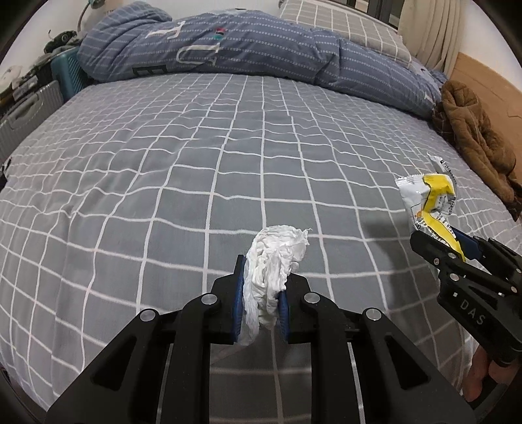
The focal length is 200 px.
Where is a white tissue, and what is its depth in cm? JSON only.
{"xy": [276, 250], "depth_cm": 9.1}
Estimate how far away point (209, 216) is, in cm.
17.1
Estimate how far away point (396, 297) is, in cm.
13.6
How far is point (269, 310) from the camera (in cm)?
8.4
